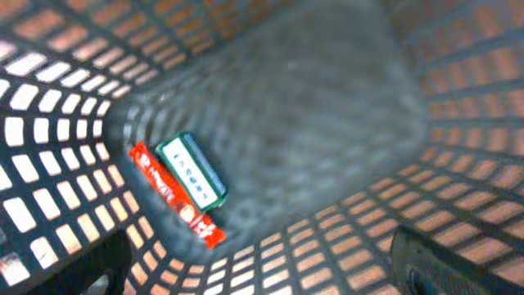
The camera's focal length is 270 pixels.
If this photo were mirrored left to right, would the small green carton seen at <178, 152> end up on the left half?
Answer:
no
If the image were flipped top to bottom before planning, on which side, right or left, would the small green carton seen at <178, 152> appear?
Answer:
left
